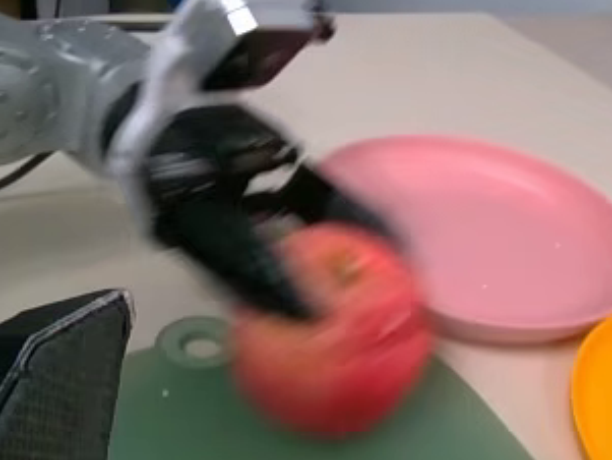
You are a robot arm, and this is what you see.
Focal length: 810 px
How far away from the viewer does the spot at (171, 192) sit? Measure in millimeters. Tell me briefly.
Maybe 310 millimetres.
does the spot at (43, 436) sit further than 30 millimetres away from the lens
Yes
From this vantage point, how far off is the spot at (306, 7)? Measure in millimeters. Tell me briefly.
Somewhere near 317 millimetres.
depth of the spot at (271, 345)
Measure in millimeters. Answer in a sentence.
The camera is 290 millimetres from the spot at (271, 345).
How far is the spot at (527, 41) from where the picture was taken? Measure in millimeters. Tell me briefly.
About 820 millimetres.
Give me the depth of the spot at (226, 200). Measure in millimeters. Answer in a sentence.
The camera is 318 millimetres from the spot at (226, 200).
